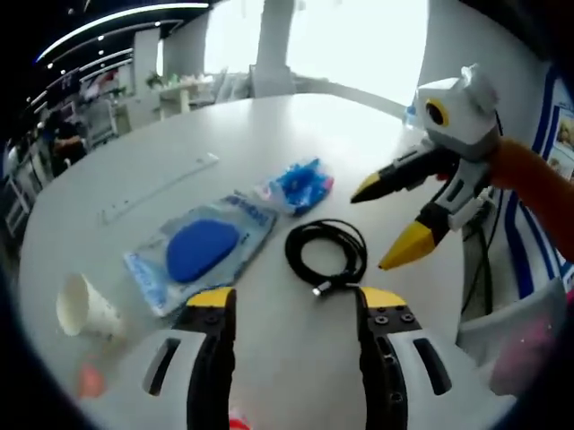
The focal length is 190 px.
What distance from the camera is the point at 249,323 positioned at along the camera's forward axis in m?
0.173

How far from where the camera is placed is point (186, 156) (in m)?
0.411

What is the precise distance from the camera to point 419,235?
0.118 m

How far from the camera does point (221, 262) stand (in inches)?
8.65

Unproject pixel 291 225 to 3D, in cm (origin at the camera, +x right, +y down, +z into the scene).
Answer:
(-0.5, 2.2, 28.8)

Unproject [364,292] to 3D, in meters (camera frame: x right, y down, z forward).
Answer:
(0.041, 0.048, 0.098)

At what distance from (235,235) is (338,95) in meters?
2.342

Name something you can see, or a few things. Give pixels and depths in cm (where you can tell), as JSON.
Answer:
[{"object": "coiled black cable", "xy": [328, 255]}, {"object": "long clear strip", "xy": [157, 188]}, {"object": "blue sponge", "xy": [203, 251], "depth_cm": 21.7}, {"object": "white round table", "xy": [269, 125], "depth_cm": 62.3}, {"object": "paper cup", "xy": [85, 309]}, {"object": "blue tissue pack", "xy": [296, 187], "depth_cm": 33.0}]

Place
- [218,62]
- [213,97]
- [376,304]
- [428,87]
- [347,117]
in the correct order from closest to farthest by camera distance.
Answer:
1. [376,304]
2. [428,87]
3. [347,117]
4. [213,97]
5. [218,62]

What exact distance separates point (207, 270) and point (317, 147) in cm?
43.8

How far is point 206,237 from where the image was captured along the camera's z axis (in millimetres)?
232

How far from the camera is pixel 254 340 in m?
0.159

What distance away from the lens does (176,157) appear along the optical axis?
405mm

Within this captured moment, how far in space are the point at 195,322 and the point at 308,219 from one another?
0.803ft

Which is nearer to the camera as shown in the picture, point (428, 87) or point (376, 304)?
point (376, 304)

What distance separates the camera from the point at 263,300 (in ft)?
0.643

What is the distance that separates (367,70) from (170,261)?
240.7 centimetres
